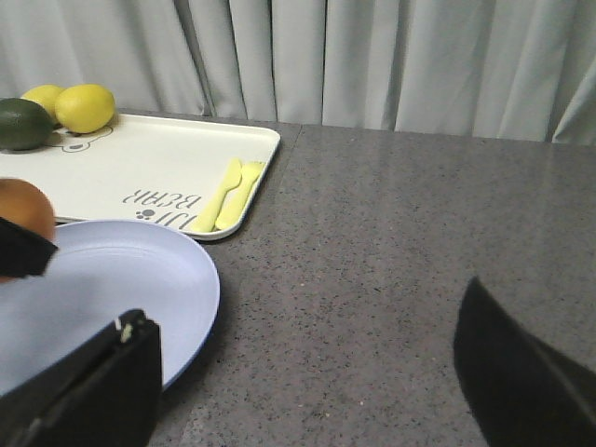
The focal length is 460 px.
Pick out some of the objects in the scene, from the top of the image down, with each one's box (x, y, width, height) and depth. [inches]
1. yellow lemon: [55, 84, 60, 49], 24.7 in
2. yellow lemon: [21, 84, 44, 39], 25.3 in
3. green avocado: [0, 98, 53, 53], 23.0 in
4. white tray: [0, 114, 280, 126], 22.8 in
5. yellow plastic utensil: [191, 157, 51, 76], 18.9 in
6. yellow plastic utensil: [215, 162, 49, 68], 19.4 in
7. white plate: [0, 220, 220, 175], 16.7 in

